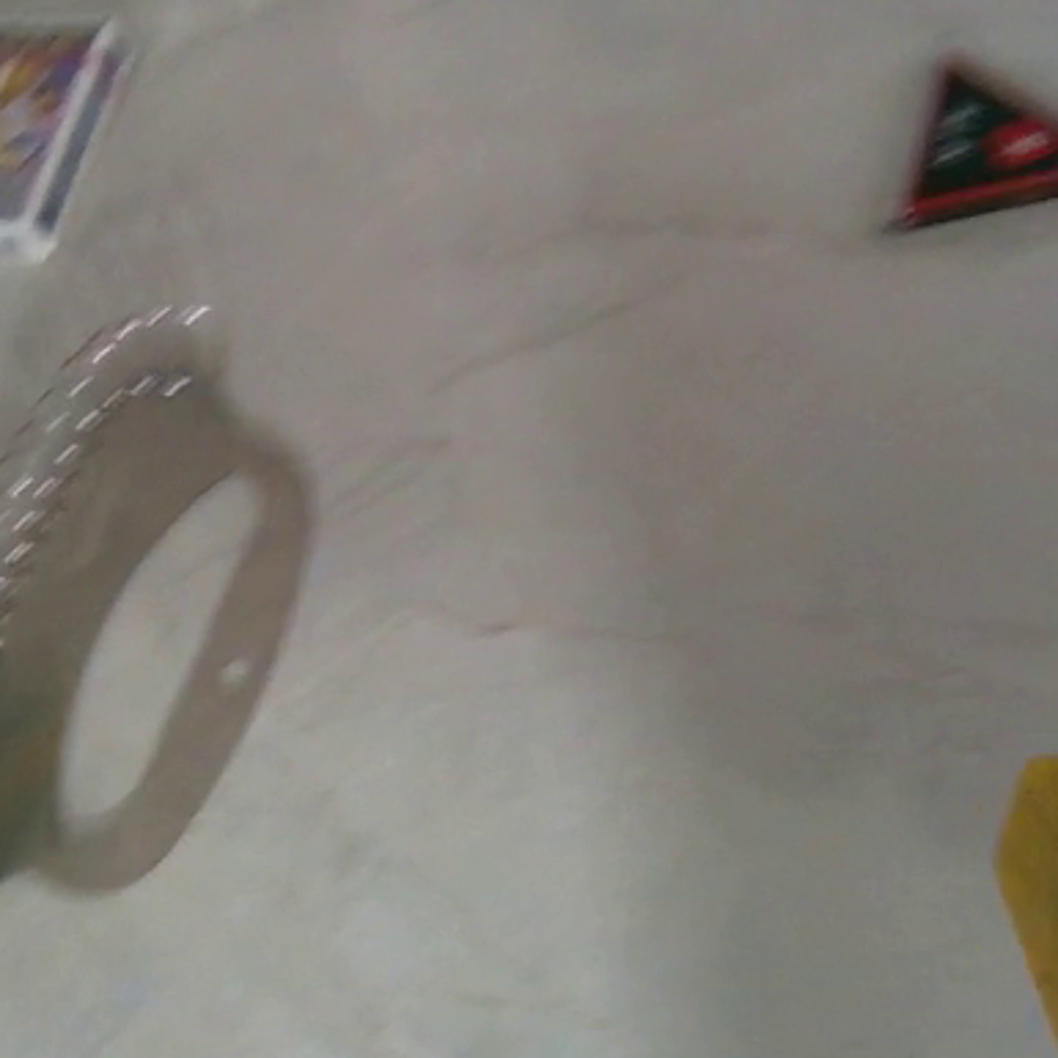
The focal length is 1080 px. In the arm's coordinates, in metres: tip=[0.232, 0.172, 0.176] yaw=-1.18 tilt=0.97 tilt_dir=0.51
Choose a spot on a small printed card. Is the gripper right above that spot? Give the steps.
Small printed card: pixel (17, 114)
Spot straight below the gripper: (589, 936)
Error right in the picture ≈ -0.171 m
Error up in the picture ≈ 0.251 m
Picture right, in the arm's axes = (cos(yaw), sin(yaw)) = (cos(-1.18), sin(-1.18)) = (0.381, -0.925)
Picture up, in the arm's axes = (-sin(yaw), cos(yaw)) = (0.925, 0.381)
Move = error right × picture right + error up × picture up = -0.171 × (0.381, -0.925) + 0.251 × (0.925, 0.381) = (0.167, 0.254) m
Goal = tip + move = (0.232, 0.172) + (0.167, 0.254) = (0.399, 0.426) m
Length of the move = √(0.167² + 0.254²) = 0.304 m
Lined up (within 0.02 m)? 0.304 ≥ 0.02, so no
